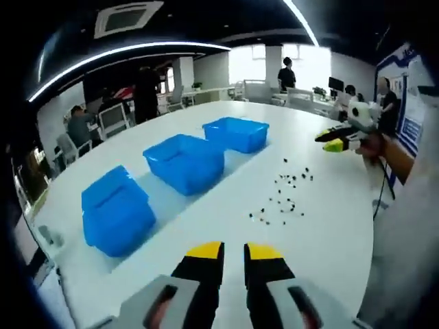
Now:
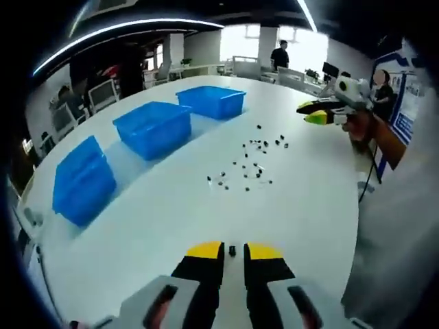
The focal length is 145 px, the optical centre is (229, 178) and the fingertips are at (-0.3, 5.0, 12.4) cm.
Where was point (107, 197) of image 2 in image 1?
[146, 231]
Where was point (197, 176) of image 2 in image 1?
[238, 213]
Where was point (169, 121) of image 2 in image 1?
[207, 160]
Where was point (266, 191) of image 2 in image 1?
[299, 223]
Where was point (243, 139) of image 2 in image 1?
[273, 175]
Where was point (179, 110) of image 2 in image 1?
[211, 147]
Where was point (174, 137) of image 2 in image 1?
[209, 174]
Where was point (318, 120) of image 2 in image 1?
[335, 149]
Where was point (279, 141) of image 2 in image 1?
[305, 174]
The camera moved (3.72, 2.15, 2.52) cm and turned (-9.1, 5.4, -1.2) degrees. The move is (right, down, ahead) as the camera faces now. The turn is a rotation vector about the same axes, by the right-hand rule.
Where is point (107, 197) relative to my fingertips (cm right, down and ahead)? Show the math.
Same point in image 1: (146, 231)
Lens distortion: too large to triangulate
Depth ≈ 16.1 cm
Right of the camera ≈ -18.8 cm
Down from the camera ≈ 2.9 cm
Offset = (right, down, depth) - fingertips = (-18.8, 2.9, 16.1) - (-0.3, 5.0, 12.4) = (-18.5, -2.1, 3.7) cm
Would the fingertips close on that exact spot? no
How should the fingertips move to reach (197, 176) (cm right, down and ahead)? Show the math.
Same point in image 1: (238, 213)
Lens distortion: small
Corrected for the turn = (238, 213) rotated by (9.1, -5.4, 1.2) degrees = (224, 189)
Disparity in x = 224 - 197 = 27 px
Pixels from centre = 224 - 229 = -5 px
Depth = (focal length × move right - pixels from centre × move ahead) / disparity = (145 × 3.72 - (-5) × 2.52) / 27 = (539.4 - (-12.6)) / 27 = 552 / 27 = 20.4 cm
Right of the camera = (x - centre x) × depth / focal length = (197 - 229) × 20.4 / 145 = -4.5 cm
Down from the camera = (y - centre y) × depth / focal length = (176 - 178) × 20.4 / 145 = -0.3 cm
Offset = (right, down, depth) - fingertips = (-4.5, -0.3, 20.4) - (-0.3, 5.0, 12.4) = (-4.2, -5.3, 8.0) cm
Would the fingertips close on that exact spot? no
